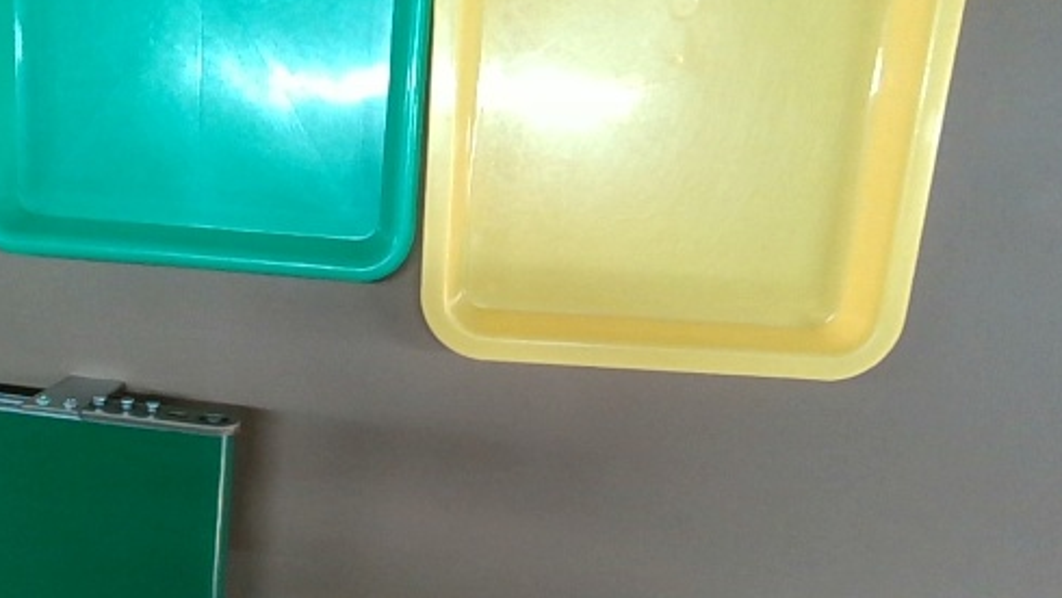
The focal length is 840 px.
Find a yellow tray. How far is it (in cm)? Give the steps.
Pixel: (698, 31)
Edge pixels: (435, 81), (941, 110)
Apparent span = √((941 - 435)² + (110 - 81)²) = 507 px
Physical span ≈ 26.3 cm
Depth = focal length × physical span / apparent span = 840 × 26.3 / 507 = 43.6 cm
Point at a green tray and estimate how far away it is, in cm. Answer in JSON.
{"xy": [198, 11], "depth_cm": 46.0}
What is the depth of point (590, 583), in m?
0.527
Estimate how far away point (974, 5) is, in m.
0.443
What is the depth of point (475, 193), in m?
0.475
